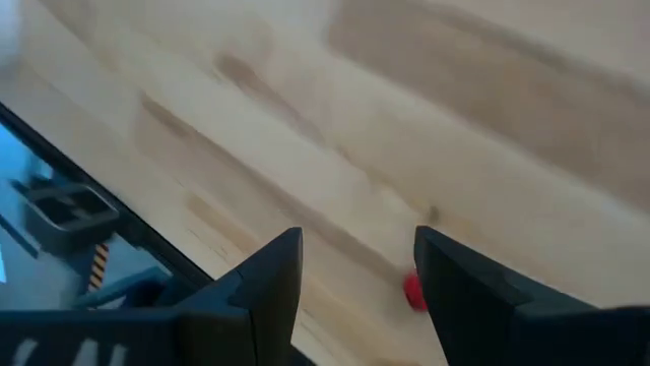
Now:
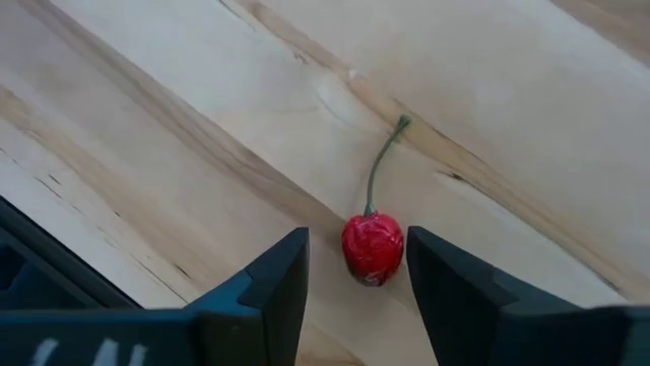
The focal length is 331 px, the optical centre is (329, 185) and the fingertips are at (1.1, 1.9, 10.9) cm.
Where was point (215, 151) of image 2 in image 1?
[321, 231]
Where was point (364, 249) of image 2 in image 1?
[417, 292]
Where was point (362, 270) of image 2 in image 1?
[417, 305]
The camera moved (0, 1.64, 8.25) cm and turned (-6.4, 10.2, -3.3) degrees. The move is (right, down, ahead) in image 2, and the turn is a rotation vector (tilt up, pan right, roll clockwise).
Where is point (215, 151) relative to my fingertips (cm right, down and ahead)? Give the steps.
In image 1: (321, 231)
Lens distortion: small
With the camera's turn undone = (321, 231) rotated by (6.4, -10.2, 3.3) degrees = (260, 192)
Disparity in x = 260 − 215 = 45 px
Pixels from centre = 260 − 329 = -69 px
Depth = (focal length × move right − pixels from centre × move ahead) / disparity = (331 × 0 − (-69) × 8.25) / 45 = (0 − (-569.25)) / 45 = 569.25 / 45 = 12.7 cm
Right of the camera = (x − centre x) × depth / focal length = (215 − 329) × 12.7 / 331 = -4.4 cm
Down from the camera = (y − centre y) × depth / focal length = (151 − 185) × 12.7 / 331 = -1.3 cm
From the fingertips = (right, down, depth) − fingertips = (-4.4, -1.3, 12.7) − (1.1, 1.9, 10.9) = (-5.5, -3.2, 1.8) cm
Would closing now pinch that exact spot? no
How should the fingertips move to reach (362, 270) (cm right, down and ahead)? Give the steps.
In image 1: (417, 305)
Lens distortion: small, but the shift is too small to rely on once the turn is undone
Depth by eye ≈ 10.8 cm
Right of the camera = (x − centre x) × depth / focal length = (362 − 329) × 10.8 / 331 = 1.1 cm
Down from the camera = (y − centre y) × depth / focal length = (270 − 185) × 10.8 / 331 = 2.8 cm
From the fingertips = (right, down, depth) − fingertips = (1.1, 2.8, 10.8) − (1.1, 1.9, 10.9) = (0.0, 0.9, -0.1) cm
Would closing now pinch that exact spot? yes
